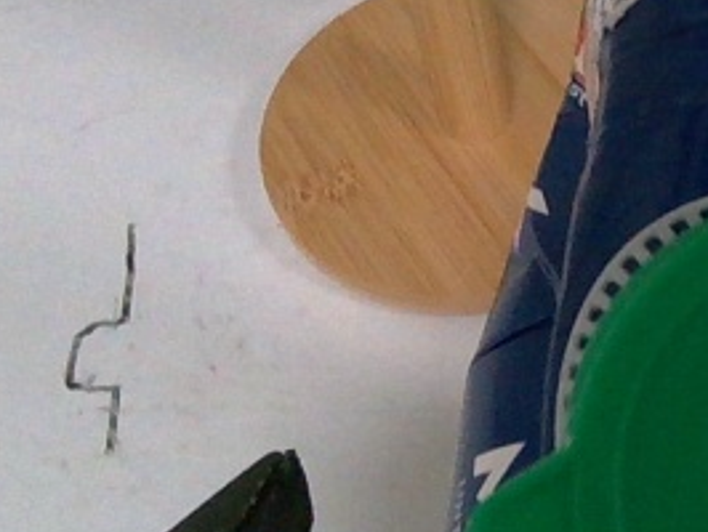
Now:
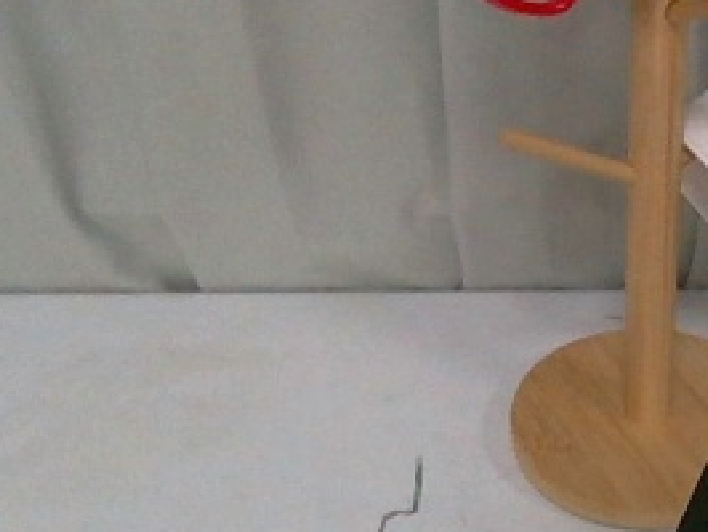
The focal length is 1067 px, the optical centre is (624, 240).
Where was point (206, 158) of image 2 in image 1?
out of view
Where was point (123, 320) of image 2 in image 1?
out of view
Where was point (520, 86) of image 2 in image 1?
out of view
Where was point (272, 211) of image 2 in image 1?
out of view
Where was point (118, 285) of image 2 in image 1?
out of view
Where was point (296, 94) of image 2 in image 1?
out of view
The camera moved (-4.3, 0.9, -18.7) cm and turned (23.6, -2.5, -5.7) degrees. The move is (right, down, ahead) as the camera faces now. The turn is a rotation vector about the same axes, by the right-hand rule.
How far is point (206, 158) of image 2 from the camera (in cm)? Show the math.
In image 1: out of view, so can't triangulate
Estimated depth ≈ 51.1 cm
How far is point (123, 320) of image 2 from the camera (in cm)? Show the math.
In image 1: out of view, so can't triangulate
Estimated depth ≈ 56.1 cm
